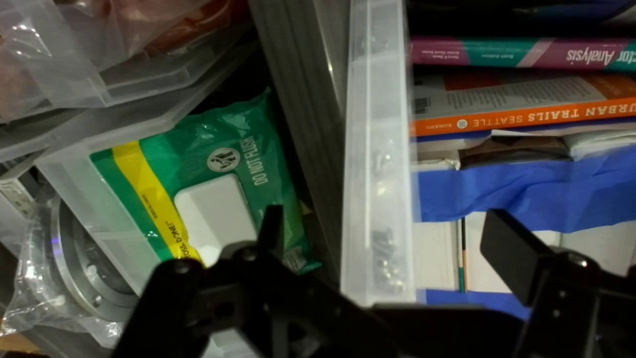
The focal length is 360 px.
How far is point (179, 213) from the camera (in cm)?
34.4
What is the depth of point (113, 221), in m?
0.300
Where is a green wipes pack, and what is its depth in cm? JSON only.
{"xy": [219, 163], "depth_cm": 33.6}
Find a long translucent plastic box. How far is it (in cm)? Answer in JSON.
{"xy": [377, 149], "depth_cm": 14.0}
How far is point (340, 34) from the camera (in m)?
0.156
